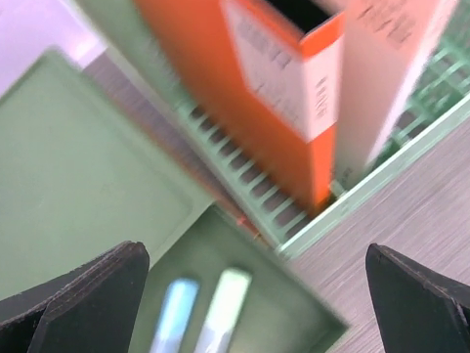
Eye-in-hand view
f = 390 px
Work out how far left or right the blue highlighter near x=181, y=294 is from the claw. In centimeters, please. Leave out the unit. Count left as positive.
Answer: 6.0
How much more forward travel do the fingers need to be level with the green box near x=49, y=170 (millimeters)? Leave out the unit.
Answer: 124
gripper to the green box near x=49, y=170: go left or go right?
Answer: left
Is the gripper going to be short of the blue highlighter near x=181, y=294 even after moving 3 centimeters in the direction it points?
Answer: Yes.
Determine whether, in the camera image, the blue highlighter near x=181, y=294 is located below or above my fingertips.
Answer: Below.
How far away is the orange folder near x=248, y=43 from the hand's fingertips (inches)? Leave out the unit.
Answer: 4.8
